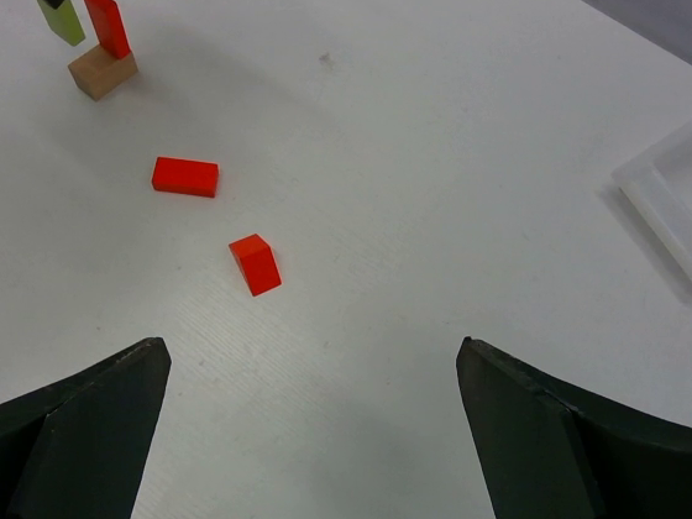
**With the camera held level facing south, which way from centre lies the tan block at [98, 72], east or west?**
east

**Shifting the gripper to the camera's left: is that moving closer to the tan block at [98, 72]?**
yes

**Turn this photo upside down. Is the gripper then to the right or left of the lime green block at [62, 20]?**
left

